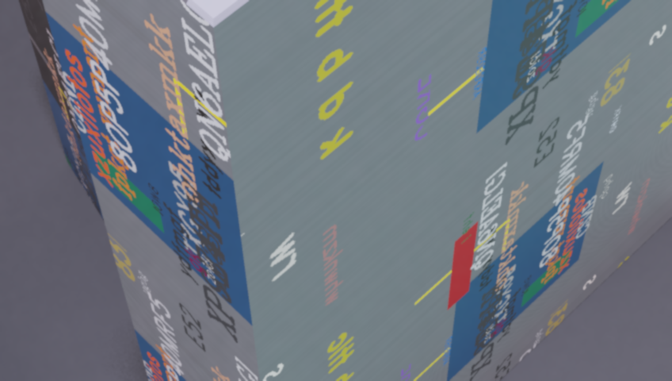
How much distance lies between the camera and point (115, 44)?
0.280 metres

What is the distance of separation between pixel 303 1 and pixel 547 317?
279 millimetres

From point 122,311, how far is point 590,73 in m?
0.217

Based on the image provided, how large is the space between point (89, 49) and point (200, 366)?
0.390ft

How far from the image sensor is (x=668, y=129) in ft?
1.554

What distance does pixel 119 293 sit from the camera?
0.540 metres

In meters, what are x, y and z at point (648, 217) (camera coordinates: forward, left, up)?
(0.527, -0.107, -0.009)

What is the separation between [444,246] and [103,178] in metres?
0.093

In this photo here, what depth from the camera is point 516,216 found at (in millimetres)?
416

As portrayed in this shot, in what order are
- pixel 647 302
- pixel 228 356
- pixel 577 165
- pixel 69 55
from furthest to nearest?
pixel 647 302
pixel 577 165
pixel 228 356
pixel 69 55

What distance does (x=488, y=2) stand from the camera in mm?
311

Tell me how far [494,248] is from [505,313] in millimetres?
56

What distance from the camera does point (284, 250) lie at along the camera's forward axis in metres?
0.315

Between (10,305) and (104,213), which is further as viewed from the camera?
(10,305)

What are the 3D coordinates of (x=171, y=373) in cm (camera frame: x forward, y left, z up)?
(41.8, 4.5, -5.0)

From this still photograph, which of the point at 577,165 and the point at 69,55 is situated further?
the point at 577,165

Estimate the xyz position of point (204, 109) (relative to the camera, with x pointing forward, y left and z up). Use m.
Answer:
(0.265, 0.023, 0.014)

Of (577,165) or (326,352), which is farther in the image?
(577,165)

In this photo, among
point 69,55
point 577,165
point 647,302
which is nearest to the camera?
point 69,55

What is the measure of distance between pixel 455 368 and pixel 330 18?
0.223 meters

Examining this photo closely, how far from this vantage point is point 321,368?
378 mm

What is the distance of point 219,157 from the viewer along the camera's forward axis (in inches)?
10.85

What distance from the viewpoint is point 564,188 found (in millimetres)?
432
